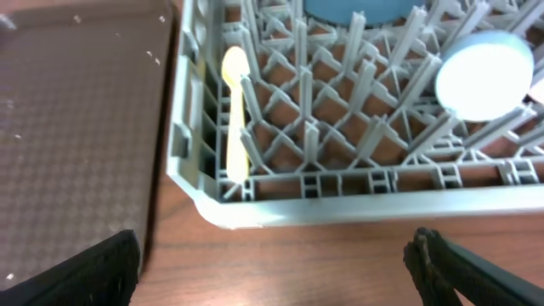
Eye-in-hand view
Centering the tool tip on the spoon at pixel (239,174) calls for a sideways translation of 31 mm to the left.
